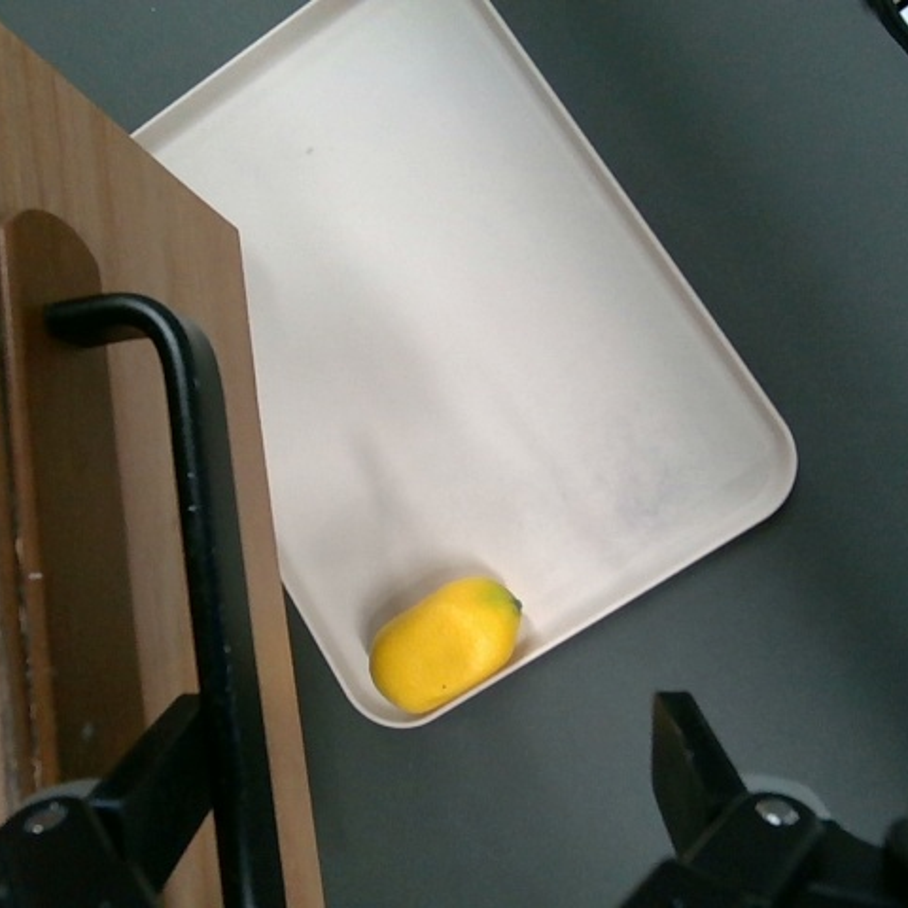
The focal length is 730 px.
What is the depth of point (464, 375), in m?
0.405
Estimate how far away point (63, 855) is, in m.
0.087
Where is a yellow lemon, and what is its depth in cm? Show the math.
Position in the image: (439, 647)
Endpoints: (379, 686), (517, 599)
Span in pixels = √((517 − 379)² + (686 − 599)²) = 163 px
Real span ≈ 8.1 cm
Depth = focal length × real span / span in pixels = 730 × 8.1 / 163 = 36.3 cm
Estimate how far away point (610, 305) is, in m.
0.394
